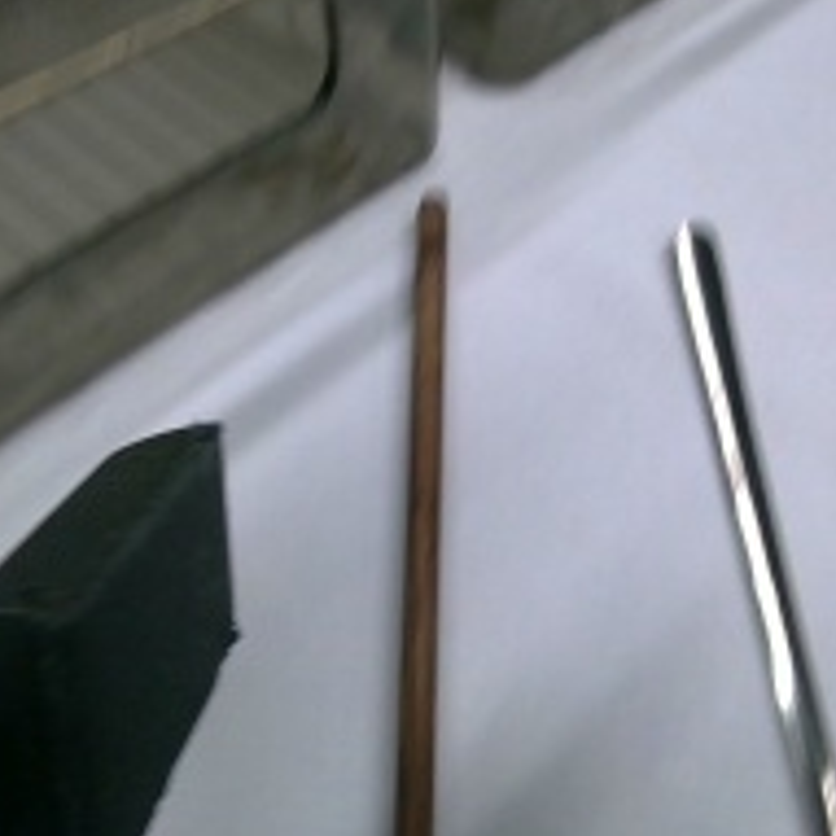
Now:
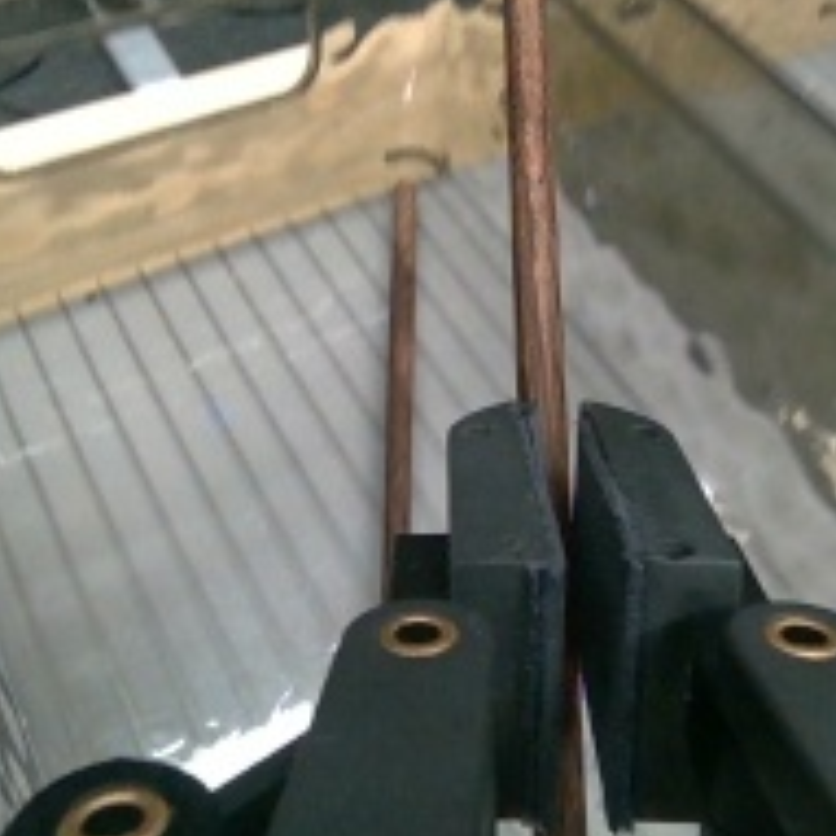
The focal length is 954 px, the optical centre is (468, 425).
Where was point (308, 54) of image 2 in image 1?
out of view
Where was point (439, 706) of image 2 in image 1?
on the gripper
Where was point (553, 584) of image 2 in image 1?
on the gripper
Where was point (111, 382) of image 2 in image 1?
out of view
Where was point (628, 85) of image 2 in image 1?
out of view
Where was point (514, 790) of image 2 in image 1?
on the gripper
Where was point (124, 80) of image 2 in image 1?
out of view
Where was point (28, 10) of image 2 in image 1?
out of view
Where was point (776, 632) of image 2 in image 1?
on the gripper
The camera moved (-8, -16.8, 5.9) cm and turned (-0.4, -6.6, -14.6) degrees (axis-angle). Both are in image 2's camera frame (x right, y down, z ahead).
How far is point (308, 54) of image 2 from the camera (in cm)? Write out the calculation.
Same point in image 1: out of view, so can't triangulate
Depth by eye: about 23.7 cm
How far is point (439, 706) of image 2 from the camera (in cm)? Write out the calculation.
Same point in image 1: it moves with the camera, so can't triangulate
Depth by eye: about 6.3 cm
